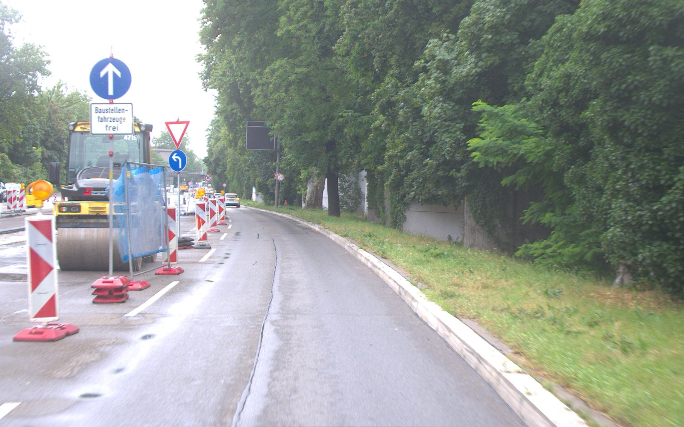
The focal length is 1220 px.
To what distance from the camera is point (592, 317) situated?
13.7 metres

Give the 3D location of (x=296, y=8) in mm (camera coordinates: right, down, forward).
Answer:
(-2088, -9786, 59778)

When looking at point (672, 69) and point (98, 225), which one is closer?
point (672, 69)

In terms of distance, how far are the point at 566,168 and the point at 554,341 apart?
1196 cm

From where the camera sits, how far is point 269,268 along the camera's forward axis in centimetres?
2361

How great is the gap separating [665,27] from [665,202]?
256cm

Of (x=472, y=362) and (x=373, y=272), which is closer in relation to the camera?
(x=472, y=362)

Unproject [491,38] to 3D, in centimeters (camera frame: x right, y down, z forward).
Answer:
(325, -365, 2618)

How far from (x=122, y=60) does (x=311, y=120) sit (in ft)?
170

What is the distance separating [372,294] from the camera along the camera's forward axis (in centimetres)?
1810

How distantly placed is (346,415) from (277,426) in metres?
0.60

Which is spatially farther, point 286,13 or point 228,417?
point 286,13

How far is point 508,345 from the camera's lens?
11.3 meters

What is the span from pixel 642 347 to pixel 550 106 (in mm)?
12115

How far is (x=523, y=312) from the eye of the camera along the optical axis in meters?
13.9

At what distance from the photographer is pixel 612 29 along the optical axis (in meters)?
15.7

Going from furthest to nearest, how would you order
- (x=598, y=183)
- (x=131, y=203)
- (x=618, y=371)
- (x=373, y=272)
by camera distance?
(x=373, y=272)
(x=598, y=183)
(x=131, y=203)
(x=618, y=371)

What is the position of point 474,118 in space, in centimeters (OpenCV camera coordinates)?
(300, -201, 2714)

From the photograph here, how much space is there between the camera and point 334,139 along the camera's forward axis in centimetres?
6644

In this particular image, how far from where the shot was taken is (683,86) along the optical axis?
49.6ft

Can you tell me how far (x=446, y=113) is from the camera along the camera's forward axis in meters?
26.5

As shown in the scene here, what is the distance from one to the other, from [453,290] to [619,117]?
10.4 feet

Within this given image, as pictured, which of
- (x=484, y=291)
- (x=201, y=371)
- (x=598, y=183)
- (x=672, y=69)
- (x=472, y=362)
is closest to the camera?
(x=201, y=371)
